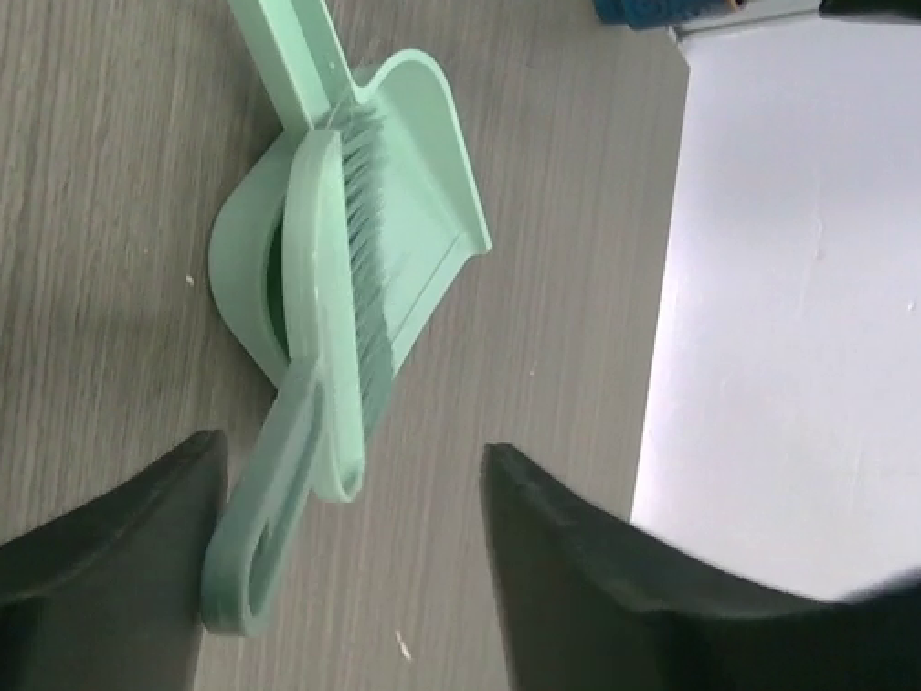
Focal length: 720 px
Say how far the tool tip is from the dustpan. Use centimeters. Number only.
20.2
